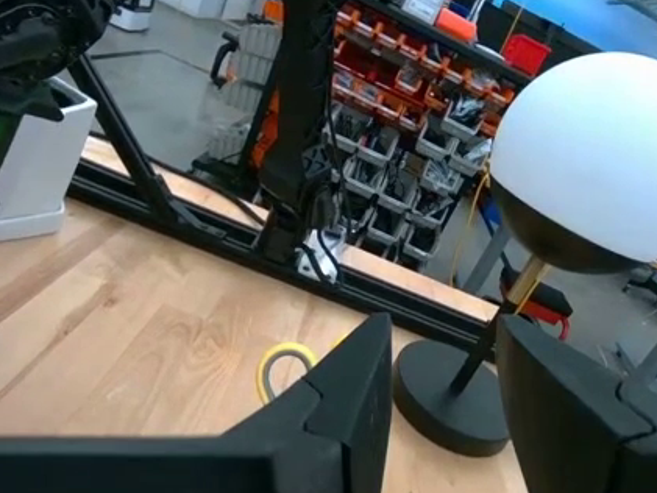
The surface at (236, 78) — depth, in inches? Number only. 112
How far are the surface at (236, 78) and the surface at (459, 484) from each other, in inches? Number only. 107
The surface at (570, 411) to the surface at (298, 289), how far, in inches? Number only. 23
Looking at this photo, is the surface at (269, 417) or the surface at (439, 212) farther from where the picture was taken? surface at (439, 212)
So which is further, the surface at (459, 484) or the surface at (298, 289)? surface at (298, 289)
